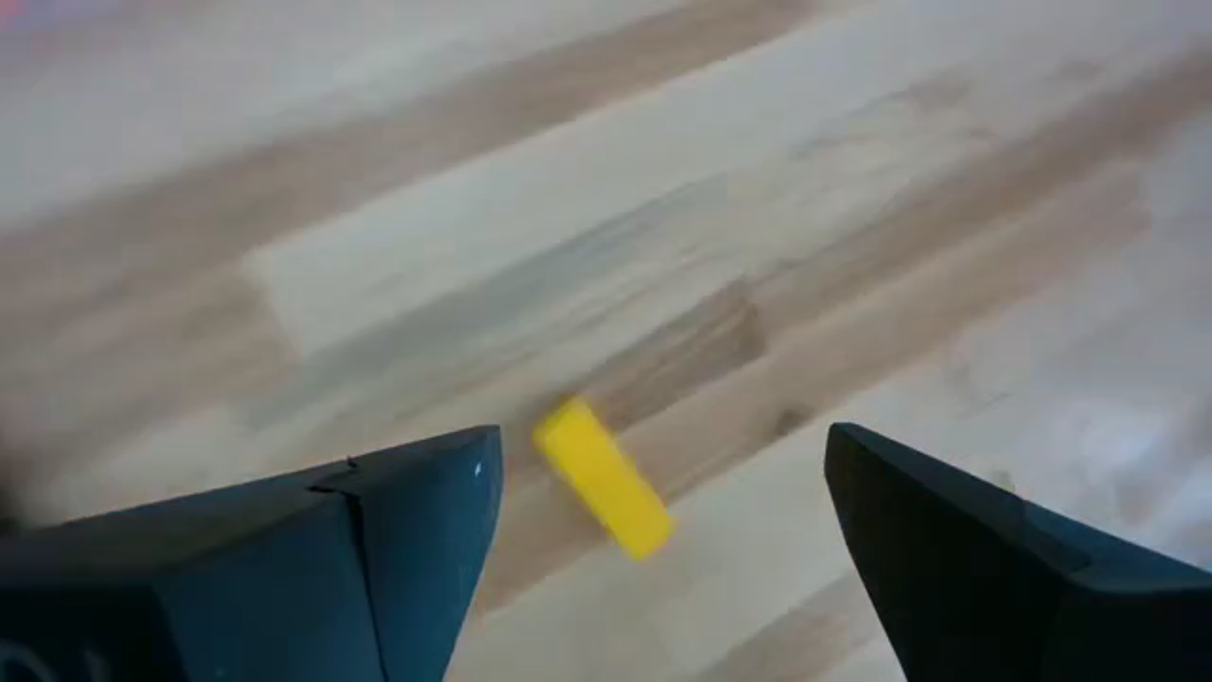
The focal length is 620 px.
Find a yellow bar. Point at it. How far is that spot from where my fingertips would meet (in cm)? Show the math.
Where the fingertips would meet: pixel (669, 455), depth ≈ 11.0 cm
Yellow bar: pixel (603, 480), depth ≈ 26.2 cm
Ahead = object depth - fingertip depth = 26.2 - 11.0 = 15.2 cm
Right of the fingertips ≈ -1.4 cm
Down from the fingertips ≈ 3.7 cm
Distance = √(ahead² + right² + down²) = √(15.2² + (-1.4)² + 3.7²) = 15.7 cm
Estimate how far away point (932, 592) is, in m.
0.077
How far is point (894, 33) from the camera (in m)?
0.298
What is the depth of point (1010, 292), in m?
0.339
